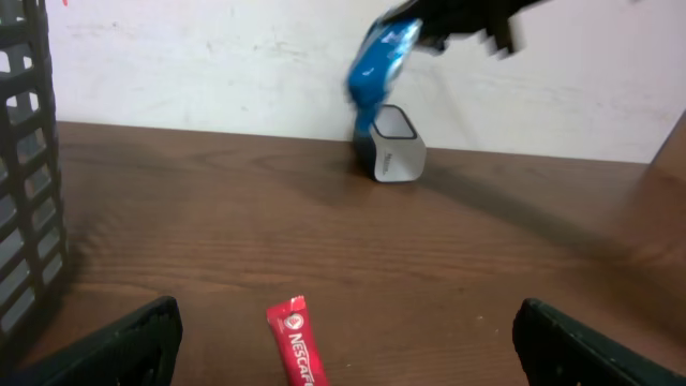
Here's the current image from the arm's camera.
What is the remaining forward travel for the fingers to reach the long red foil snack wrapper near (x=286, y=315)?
5.6 inches
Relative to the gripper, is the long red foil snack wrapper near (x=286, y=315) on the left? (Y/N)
Y
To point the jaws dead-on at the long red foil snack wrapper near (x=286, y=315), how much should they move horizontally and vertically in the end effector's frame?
1.9 inches to the left, then 5.7 inches down
